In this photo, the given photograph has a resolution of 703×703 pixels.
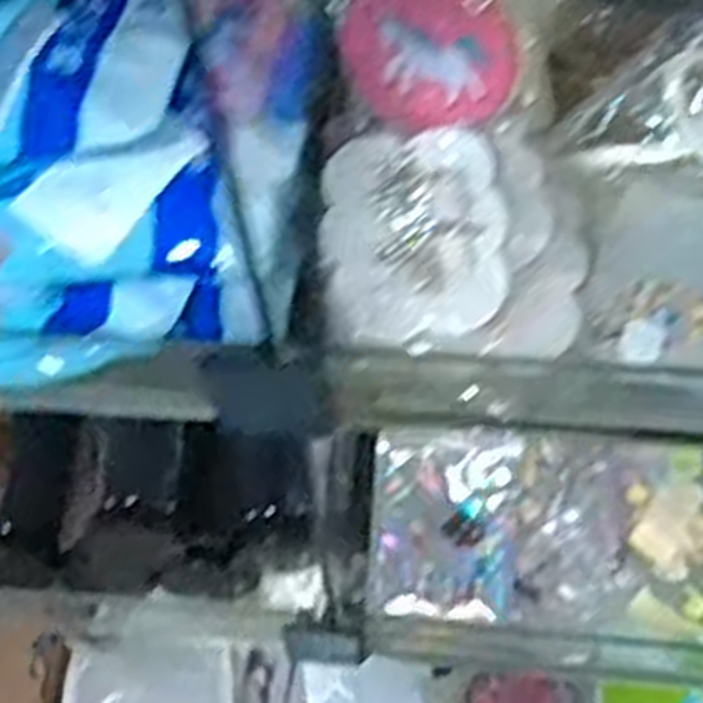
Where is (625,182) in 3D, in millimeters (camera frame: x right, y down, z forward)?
(107, -65, 481)

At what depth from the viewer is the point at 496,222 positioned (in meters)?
0.45

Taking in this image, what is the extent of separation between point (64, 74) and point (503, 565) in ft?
1.12

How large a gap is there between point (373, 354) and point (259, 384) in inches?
1.79

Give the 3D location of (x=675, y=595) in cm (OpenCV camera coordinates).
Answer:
(16.6, 12.4, 64.9)

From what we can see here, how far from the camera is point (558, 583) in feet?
2.15

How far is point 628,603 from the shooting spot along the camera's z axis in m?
0.65

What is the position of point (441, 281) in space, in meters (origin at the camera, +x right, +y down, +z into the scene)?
(0.032, -0.025, 0.445)

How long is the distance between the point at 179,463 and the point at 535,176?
27.3 centimetres

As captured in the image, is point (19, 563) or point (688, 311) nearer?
point (688, 311)

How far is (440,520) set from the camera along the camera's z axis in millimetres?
639

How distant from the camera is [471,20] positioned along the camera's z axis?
44.6 cm

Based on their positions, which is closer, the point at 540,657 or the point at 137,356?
the point at 137,356

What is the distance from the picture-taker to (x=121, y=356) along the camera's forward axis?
1.498ft

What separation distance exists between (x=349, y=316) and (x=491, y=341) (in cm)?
5.1

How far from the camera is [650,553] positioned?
0.66 meters

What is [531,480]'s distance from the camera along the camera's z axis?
64.2 cm

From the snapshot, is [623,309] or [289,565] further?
[289,565]

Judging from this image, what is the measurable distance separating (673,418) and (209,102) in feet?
0.67

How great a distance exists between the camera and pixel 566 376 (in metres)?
0.45

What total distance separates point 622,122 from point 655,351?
94 mm
